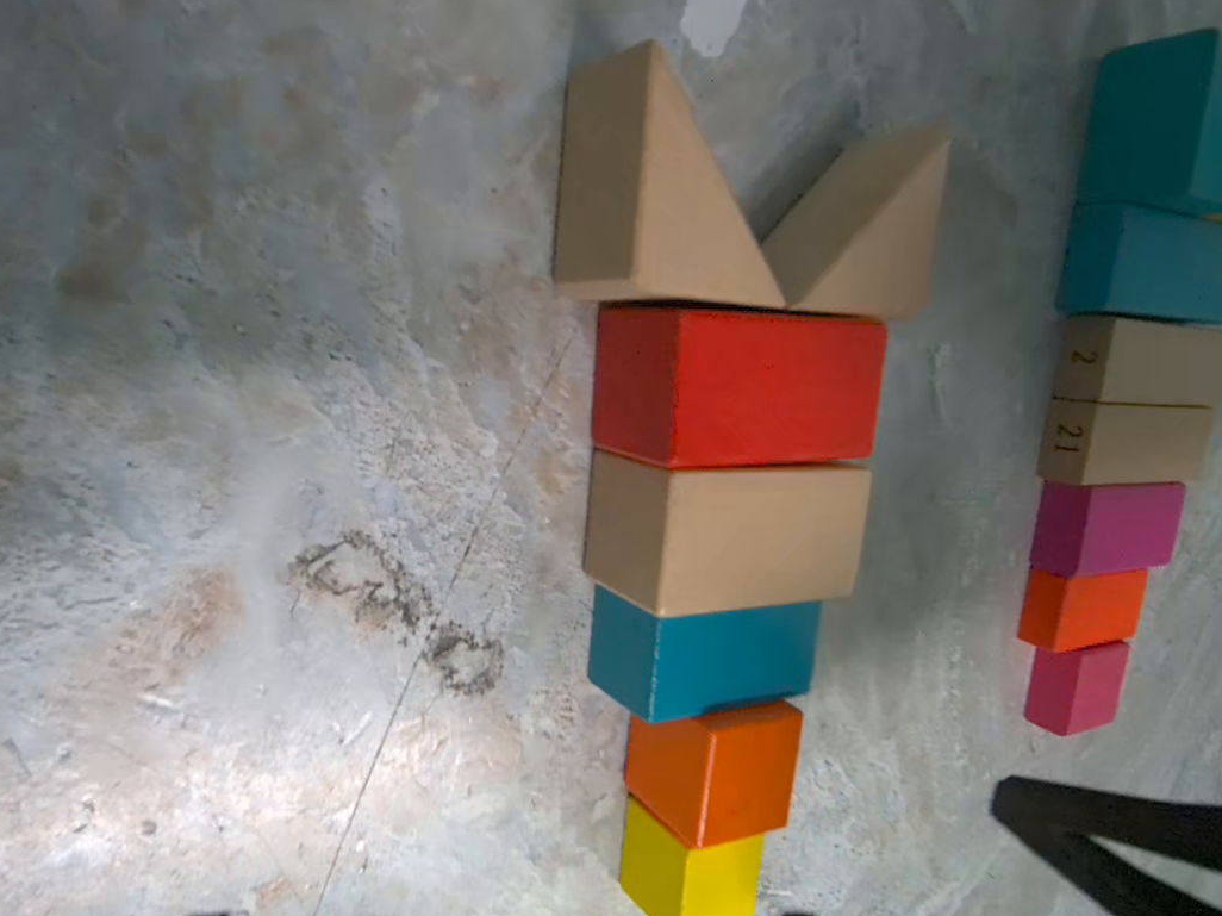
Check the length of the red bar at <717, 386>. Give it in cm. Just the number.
6.5

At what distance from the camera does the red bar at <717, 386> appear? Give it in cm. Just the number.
16.1

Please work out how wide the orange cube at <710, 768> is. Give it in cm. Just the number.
4.0

